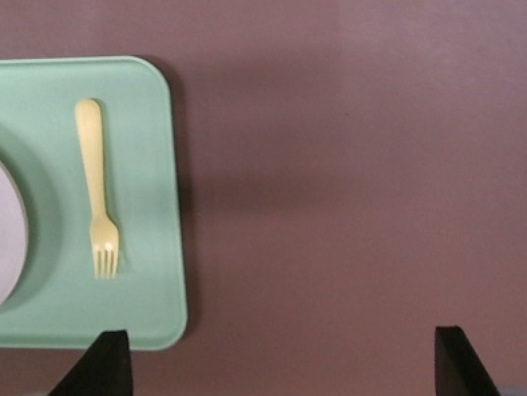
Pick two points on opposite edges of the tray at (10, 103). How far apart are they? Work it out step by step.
True span ≈ 27.0 cm
Edge pixels: (36, 60), (36, 347)
Span in pixels = 347 − 60 = 287 px
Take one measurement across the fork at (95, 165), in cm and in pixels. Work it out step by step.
True span ≈ 16.2 cm
Edge pixels: (87, 99), (109, 278)
Span in pixels = √((109 − 87)² + (278 − 99)²) = 180 px
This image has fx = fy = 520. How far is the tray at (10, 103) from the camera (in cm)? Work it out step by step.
Distance = focal length × true span ÷ span in pixels = 520 × 27.0 ÷ 287 = 48.9 cm
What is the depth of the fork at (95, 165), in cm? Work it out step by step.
Distance = focal length × true span ÷ span in pixels = 520 × 16.2 ÷ 180 = 46.8 cm
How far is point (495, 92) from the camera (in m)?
0.420
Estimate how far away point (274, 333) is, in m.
0.472
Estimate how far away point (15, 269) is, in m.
0.470
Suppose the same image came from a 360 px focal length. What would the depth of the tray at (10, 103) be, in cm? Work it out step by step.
Distance = focal length × true span ÷ span in pixels = 360 × 27.0 ÷ 287 = 33.9 cm
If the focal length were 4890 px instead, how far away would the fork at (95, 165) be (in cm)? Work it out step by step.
Distance = focal length × true span ÷ span in pixels = 4890 × 16.2 ÷ 180 = 440.1 cm
